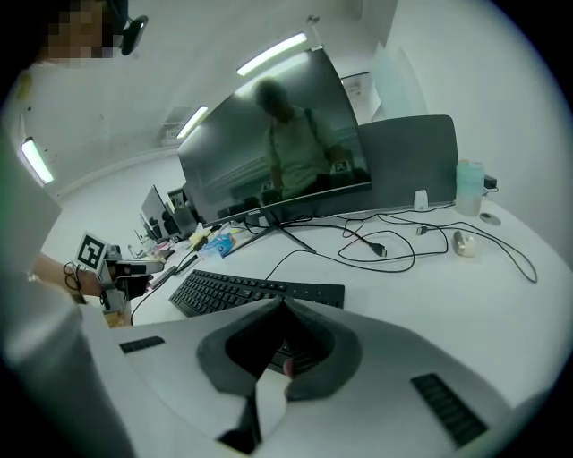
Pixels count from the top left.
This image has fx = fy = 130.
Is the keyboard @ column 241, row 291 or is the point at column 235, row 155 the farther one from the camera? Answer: the point at column 235, row 155
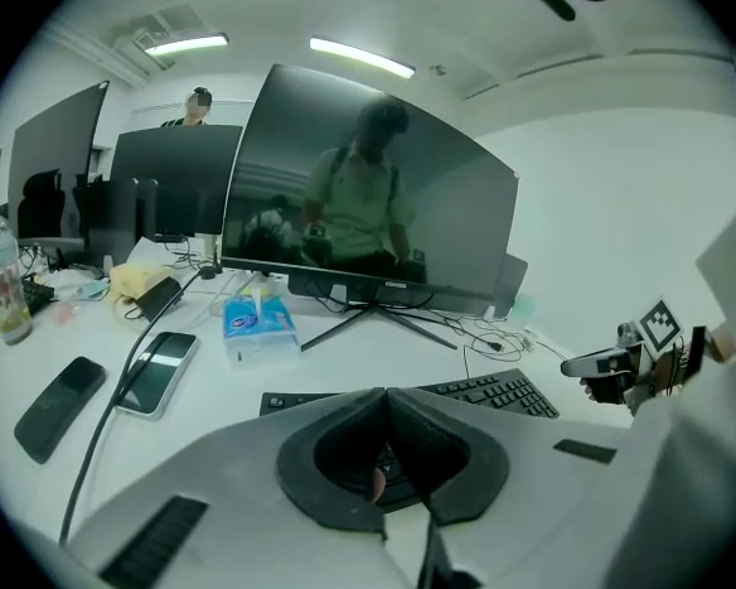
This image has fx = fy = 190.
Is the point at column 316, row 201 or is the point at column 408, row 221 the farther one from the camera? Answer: the point at column 408, row 221
